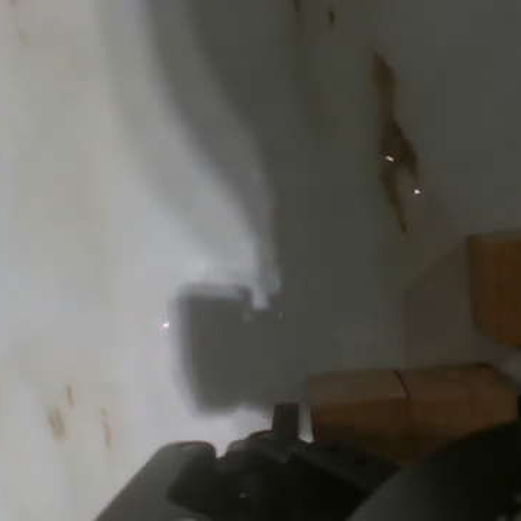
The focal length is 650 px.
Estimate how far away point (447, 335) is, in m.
0.216
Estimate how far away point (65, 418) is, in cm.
22.2
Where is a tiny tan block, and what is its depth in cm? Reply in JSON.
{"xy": [358, 400], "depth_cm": 18.0}
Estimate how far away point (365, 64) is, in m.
0.208
